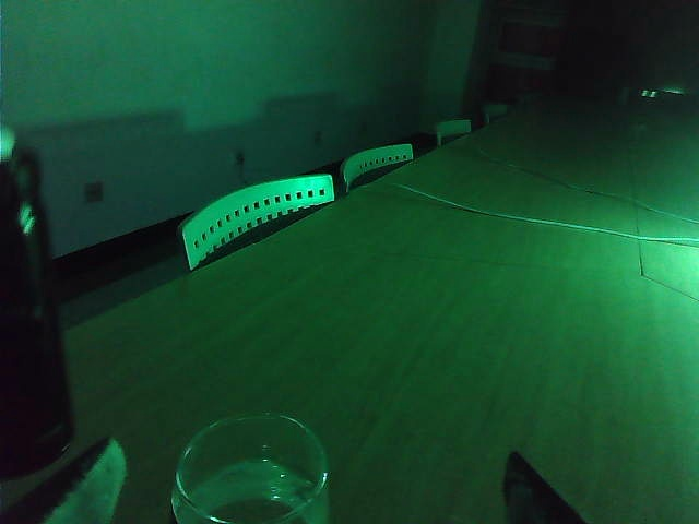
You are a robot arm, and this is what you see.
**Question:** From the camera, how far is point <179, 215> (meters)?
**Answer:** 2.917 m.

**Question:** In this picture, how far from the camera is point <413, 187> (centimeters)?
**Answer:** 145.0 cm.

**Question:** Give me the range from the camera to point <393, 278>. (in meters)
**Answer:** 0.885 m.

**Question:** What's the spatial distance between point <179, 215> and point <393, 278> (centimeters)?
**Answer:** 232.9 cm.

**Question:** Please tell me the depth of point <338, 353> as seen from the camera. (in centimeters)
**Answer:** 66.1 cm.

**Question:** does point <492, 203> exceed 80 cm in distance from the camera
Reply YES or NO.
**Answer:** YES.

